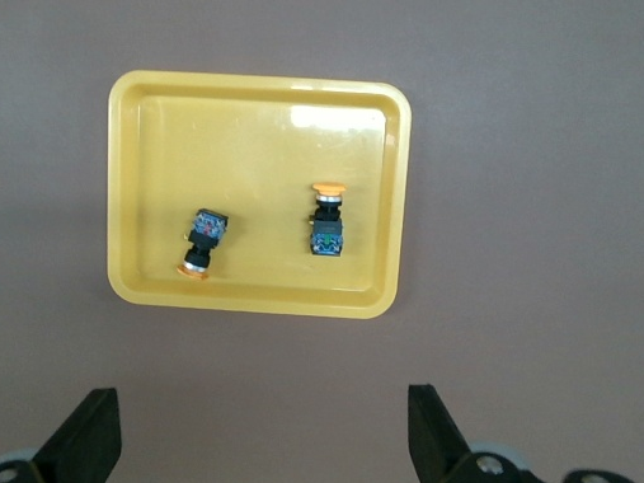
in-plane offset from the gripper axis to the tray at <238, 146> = 5.2 centimetres left / 9.1 centimetres up.
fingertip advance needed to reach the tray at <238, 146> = 41.7 centimetres.
